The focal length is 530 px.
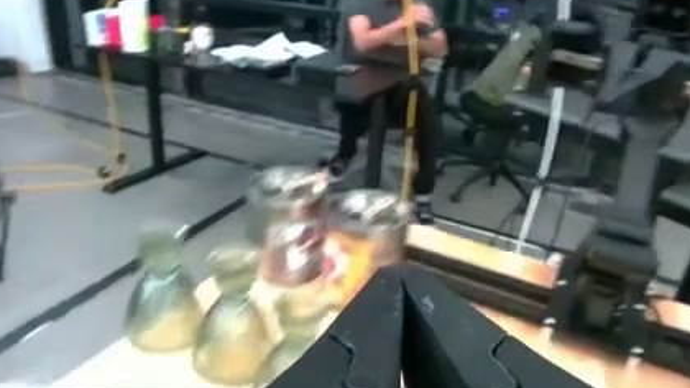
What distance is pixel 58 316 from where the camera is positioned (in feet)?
6.304

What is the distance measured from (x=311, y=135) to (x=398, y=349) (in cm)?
389.9

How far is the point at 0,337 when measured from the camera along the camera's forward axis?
180.7 cm

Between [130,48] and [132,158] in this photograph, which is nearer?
[130,48]

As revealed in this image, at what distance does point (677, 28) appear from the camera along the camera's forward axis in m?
0.449

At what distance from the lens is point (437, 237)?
0.922 metres

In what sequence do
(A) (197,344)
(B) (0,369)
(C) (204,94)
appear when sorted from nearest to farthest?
1. (A) (197,344)
2. (B) (0,369)
3. (C) (204,94)

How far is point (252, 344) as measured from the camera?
1.272 feet

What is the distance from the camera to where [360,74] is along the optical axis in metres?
2.267

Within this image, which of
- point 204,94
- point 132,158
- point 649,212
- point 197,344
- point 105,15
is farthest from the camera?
point 204,94

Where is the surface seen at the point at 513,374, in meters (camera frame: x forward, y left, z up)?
(0.063, -0.020, -0.022)

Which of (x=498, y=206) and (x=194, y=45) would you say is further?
(x=498, y=206)

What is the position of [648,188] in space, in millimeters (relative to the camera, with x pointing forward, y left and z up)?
(684, -392, 7)

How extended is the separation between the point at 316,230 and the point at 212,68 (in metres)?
1.958

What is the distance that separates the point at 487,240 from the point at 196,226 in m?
1.446

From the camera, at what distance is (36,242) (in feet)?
7.750

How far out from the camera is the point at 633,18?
47.9 cm

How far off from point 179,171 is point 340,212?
288.0 cm

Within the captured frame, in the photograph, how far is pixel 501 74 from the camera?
10.400ft

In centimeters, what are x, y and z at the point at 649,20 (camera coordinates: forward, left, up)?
(46.4, -26.8, 15.2)

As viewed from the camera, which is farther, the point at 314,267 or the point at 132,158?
the point at 132,158

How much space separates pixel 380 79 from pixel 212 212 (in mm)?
1129

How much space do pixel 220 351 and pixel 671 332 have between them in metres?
0.619
